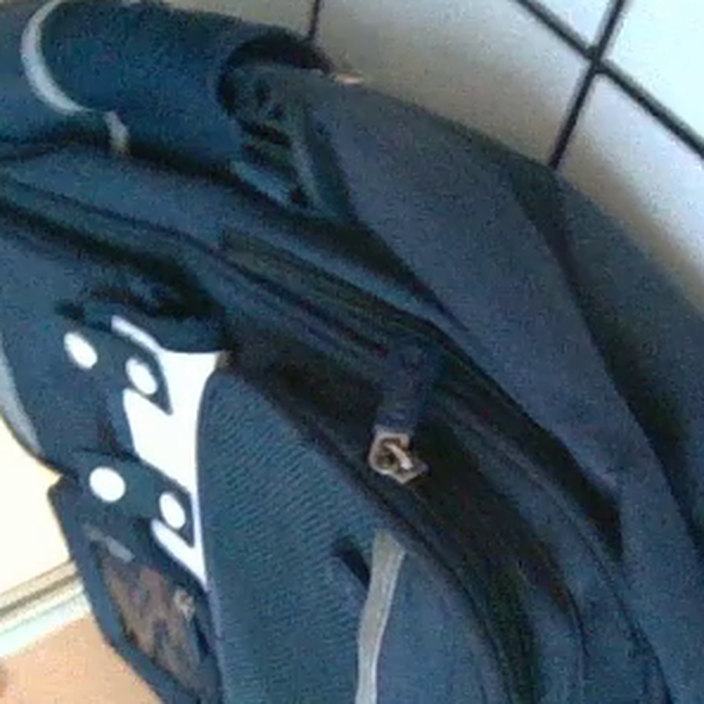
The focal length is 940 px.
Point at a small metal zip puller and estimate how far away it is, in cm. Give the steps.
Position in the image: (413, 363)
Edge pixels: (396, 479), (412, 345)
Apparent size = √((412 − 396)² + (479 − 345)²) = 135 px
Actual size ≈ 3.1 cm
Depth = focal length × actual size ÷ apparent size = 940 × 3.1 ÷ 135 = 21.6 cm
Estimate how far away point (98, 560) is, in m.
0.462
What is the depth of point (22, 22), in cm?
29.1
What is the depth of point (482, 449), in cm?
21.0
